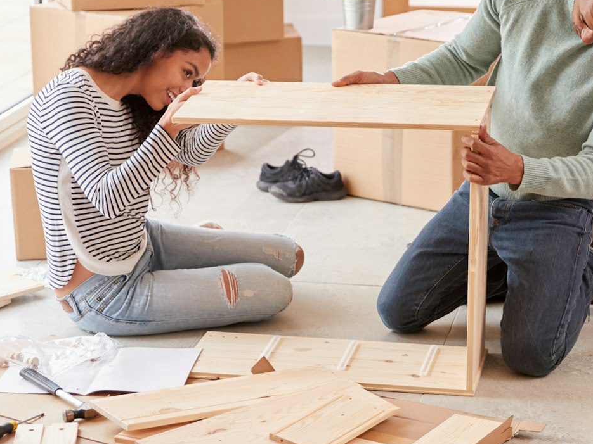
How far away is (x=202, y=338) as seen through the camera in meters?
2.96

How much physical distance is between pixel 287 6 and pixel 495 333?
416 cm

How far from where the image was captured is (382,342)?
2.89 meters

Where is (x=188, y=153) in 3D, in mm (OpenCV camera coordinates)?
(-266, -168, 2965)

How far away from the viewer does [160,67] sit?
2763mm

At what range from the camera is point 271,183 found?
421 cm

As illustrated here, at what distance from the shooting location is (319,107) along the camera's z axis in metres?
2.53

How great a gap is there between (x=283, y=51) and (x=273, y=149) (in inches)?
24.5

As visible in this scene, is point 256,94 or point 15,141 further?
point 15,141

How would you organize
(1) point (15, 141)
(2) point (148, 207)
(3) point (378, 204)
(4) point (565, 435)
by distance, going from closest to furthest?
(4) point (565, 435)
(2) point (148, 207)
(3) point (378, 204)
(1) point (15, 141)

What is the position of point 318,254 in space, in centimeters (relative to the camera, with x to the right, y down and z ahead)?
(7, 10, 360)

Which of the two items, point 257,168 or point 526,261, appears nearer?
point 526,261

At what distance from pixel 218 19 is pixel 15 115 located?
1066 mm

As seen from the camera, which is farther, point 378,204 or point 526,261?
point 378,204

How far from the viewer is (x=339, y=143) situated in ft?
13.7

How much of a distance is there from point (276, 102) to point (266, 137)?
7.79 ft

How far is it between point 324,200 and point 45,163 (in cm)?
148

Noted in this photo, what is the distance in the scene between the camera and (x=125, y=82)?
2805 millimetres

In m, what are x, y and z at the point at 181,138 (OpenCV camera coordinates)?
(-0.28, -0.21, 2.98)

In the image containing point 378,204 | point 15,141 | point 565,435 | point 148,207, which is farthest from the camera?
point 15,141

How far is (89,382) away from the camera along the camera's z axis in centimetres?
269

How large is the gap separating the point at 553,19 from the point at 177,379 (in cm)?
118

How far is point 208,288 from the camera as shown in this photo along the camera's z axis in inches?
117
